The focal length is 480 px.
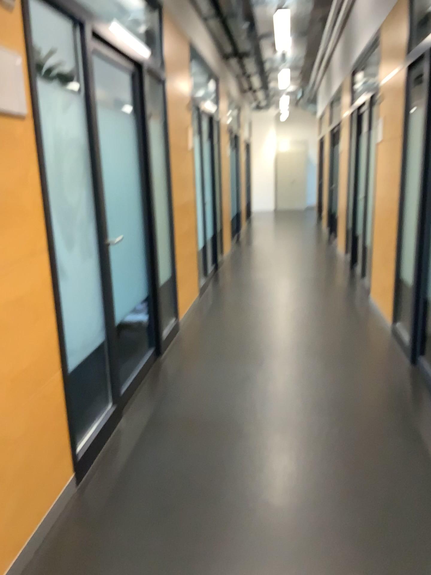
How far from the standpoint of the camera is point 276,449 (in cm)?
242

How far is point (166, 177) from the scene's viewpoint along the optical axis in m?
3.99

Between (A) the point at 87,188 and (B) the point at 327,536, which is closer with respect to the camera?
(B) the point at 327,536

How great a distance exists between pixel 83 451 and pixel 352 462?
1277mm

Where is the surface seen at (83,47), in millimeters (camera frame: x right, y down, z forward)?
(-624, -1117, 2264)

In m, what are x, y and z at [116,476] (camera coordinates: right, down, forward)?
(-0.46, 0.88, 2.24)

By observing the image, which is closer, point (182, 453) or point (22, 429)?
point (22, 429)

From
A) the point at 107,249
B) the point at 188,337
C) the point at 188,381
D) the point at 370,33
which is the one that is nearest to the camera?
the point at 107,249

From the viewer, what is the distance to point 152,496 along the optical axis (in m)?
2.09

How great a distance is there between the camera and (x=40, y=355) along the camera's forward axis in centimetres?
186

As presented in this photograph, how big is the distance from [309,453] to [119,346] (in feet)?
6.49

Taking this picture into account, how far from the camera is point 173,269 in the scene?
4.15m

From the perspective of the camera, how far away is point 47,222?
6.23 feet

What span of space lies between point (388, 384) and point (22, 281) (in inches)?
92.1

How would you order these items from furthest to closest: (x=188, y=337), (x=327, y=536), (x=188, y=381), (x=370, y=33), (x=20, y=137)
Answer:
(x=370, y=33) > (x=188, y=337) > (x=188, y=381) > (x=327, y=536) > (x=20, y=137)

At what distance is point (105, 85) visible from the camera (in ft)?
12.9

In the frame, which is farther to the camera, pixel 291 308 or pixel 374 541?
pixel 291 308

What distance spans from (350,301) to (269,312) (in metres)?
0.87

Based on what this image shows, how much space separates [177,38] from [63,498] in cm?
359

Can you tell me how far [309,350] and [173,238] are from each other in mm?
1471

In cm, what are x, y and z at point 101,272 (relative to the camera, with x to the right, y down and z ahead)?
(-60, -7, 252)

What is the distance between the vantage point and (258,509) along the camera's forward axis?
200 cm

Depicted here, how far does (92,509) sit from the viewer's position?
6.65 feet
